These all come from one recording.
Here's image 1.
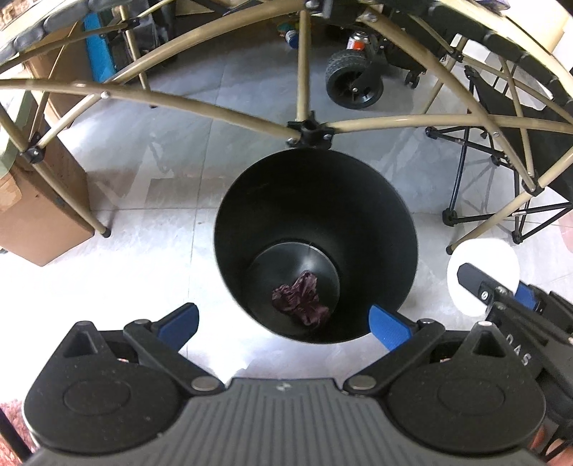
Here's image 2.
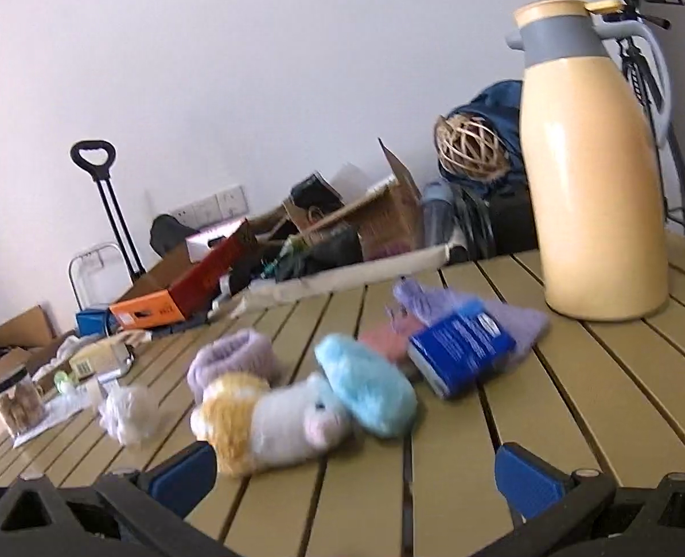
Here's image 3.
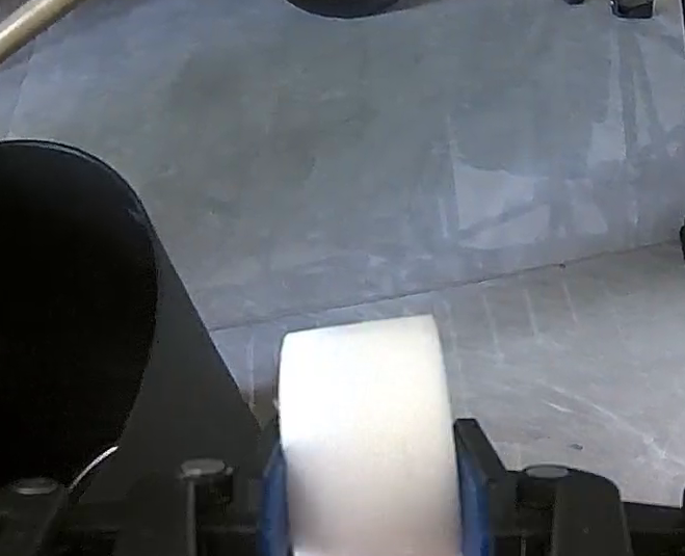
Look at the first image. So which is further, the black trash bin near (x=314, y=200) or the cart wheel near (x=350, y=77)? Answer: the cart wheel
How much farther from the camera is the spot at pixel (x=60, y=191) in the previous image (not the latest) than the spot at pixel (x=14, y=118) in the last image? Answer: 53.6 centimeters
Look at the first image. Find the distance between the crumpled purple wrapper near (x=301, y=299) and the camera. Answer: around 47.5 centimeters
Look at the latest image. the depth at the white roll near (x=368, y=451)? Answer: around 12.0 centimeters
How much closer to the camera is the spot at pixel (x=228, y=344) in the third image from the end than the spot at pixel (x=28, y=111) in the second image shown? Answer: 78.0 centimeters
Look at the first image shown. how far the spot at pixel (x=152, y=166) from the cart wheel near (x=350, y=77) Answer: around 59.1 centimeters
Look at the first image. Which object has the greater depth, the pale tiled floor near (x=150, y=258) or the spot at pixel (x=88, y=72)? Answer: the spot at pixel (x=88, y=72)
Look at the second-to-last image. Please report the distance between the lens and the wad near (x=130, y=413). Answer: around 37.8 centimeters
